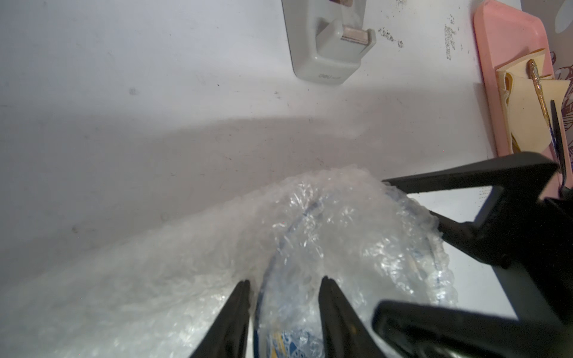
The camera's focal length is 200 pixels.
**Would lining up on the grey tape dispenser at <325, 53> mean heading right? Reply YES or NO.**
YES

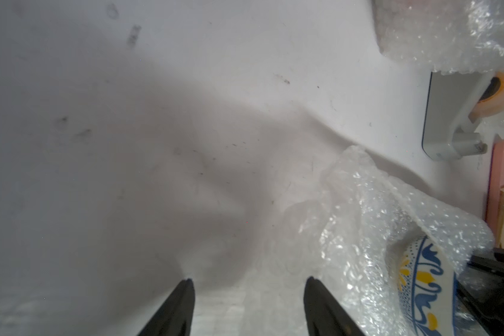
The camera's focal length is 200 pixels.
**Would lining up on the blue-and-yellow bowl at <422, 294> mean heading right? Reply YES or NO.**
YES

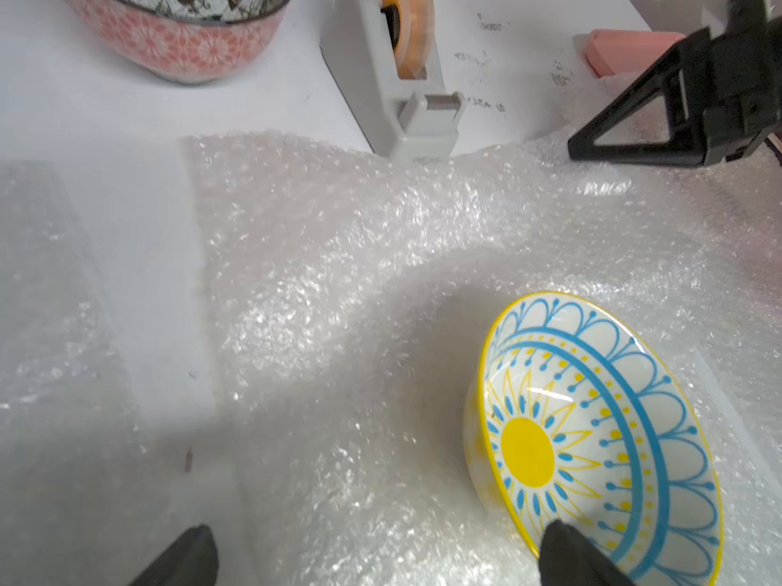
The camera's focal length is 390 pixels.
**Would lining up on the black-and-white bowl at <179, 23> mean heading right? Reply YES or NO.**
NO

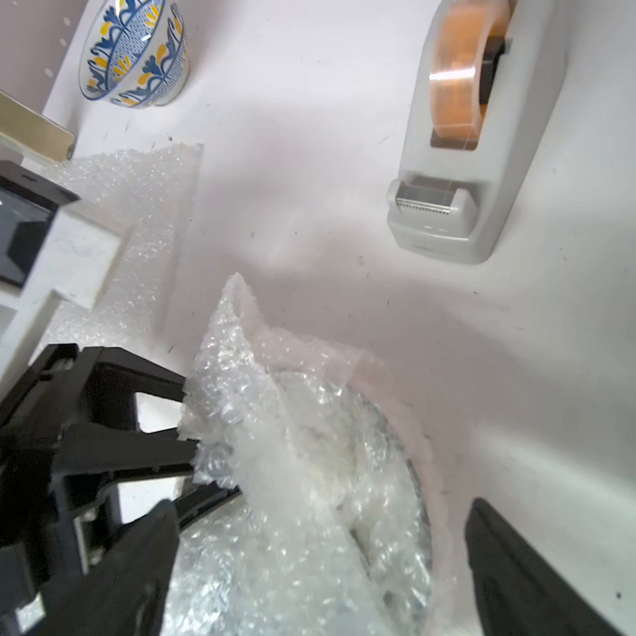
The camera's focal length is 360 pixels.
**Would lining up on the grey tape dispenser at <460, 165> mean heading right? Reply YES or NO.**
YES

